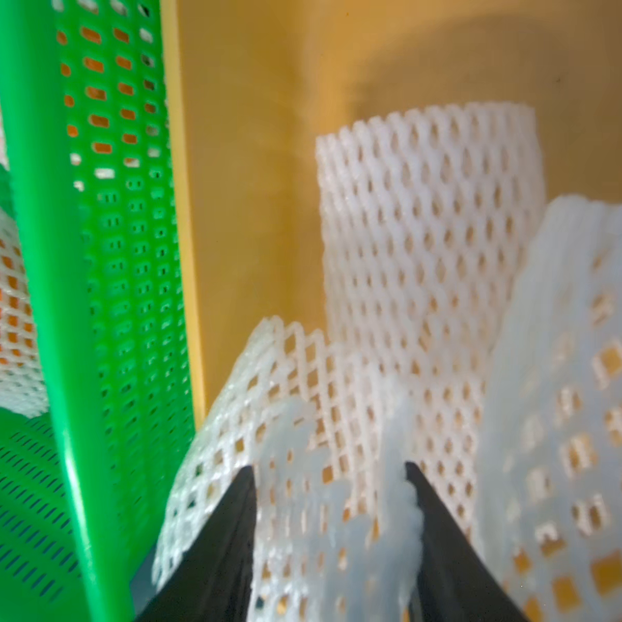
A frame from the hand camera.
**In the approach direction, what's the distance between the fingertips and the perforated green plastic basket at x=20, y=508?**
Roughly 0.069 m.

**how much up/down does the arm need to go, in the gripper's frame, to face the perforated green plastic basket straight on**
Down 0.114 m.

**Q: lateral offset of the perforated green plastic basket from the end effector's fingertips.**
Left 0.181 m.

